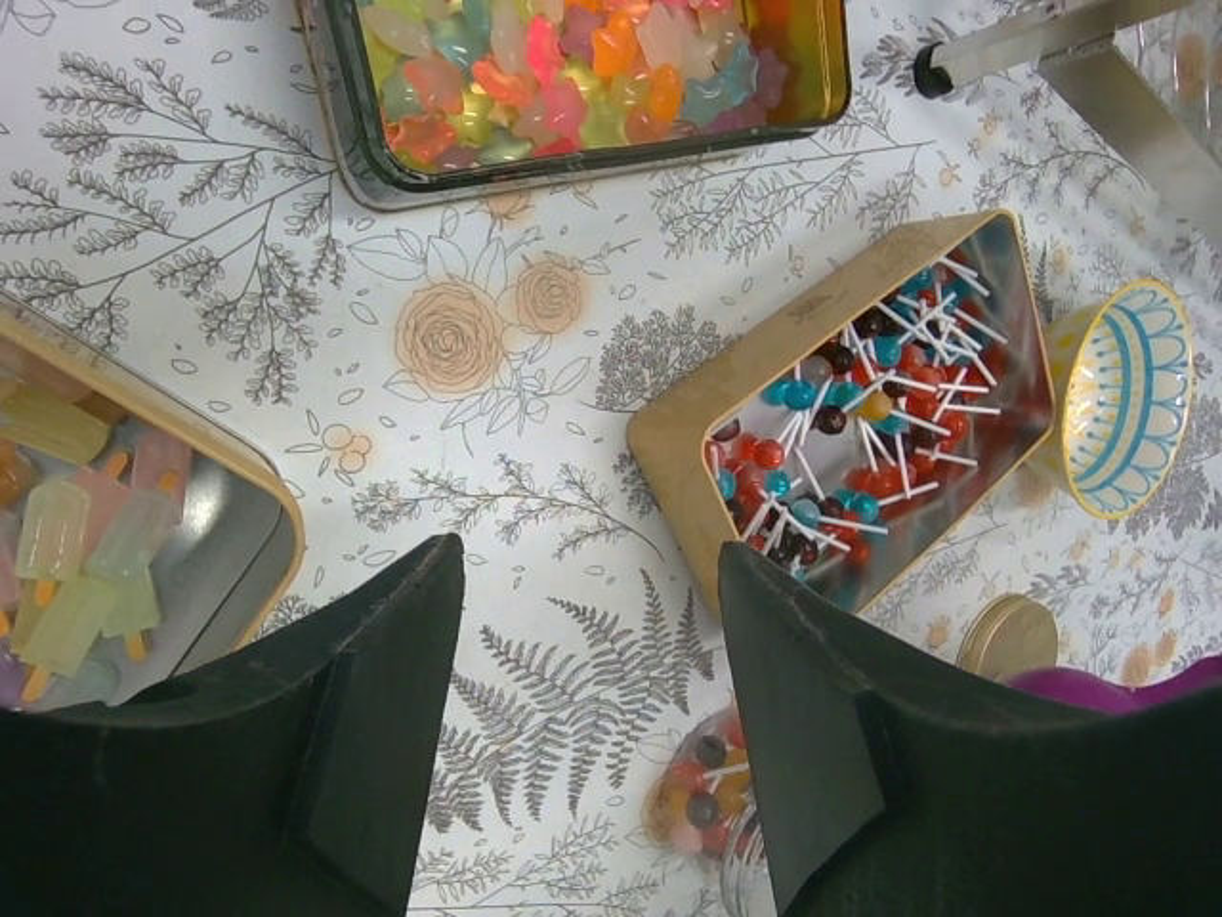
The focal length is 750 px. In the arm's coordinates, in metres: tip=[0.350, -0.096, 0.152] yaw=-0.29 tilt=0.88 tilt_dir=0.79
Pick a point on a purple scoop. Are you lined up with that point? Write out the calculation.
Purple scoop: pixel (1079, 688)
Where the gripper would land if it went straight down: (406, 474)
Gap right in the image ~ 0.214 m
Gap up in the image ~ -0.078 m
Image right, in the arm's axes = (cos(yaw), sin(yaw)) = (cos(-0.29), sin(-0.29)) = (0.958, -0.286)
Image up, in the arm's axes = (-sin(yaw), cos(yaw)) = (0.286, 0.958)
Move = gap right * image right + gap up * image up = 0.214 * (0.958, -0.286) + (-0.078) * (0.286, 0.958) = (0.183, -0.136) m
Target = tip + move = (0.350, -0.096) + (0.183, -0.136) = (0.533, -0.232) m
Distance to move = sqrt(0.183**2 + (-0.136)**2) = 0.228 m
Lined up (within 0.02 m)? 0.228 >= 0.02, so no
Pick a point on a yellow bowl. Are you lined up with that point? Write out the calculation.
Yellow bowl: pixel (1117, 354)
Where the gripper would land if it went straight down: (406, 474)
Gap right in the image ~ 0.393 m
Gap up in the image ~ 0.048 m
Image right, in the arm's axes = (cos(yaw), sin(yaw)) = (cos(-0.29), sin(-0.29)) = (0.958, -0.286)
Image up, in the arm's axes = (-sin(yaw), cos(yaw)) = (0.286, 0.958)
Move = gap right * image right + gap up * image up = 0.393 * (0.958, -0.286) + 0.048 * (0.286, 0.958) = (0.390, -0.066) m
Target = tip + move = (0.350, -0.096) + (0.390, -0.066) = (0.740, -0.162) m
Distance to move = sqrt(0.390**2 + (-0.066)**2) = 0.396 m
Lined up (within 0.02 m)? 0.396 >= 0.02, so no
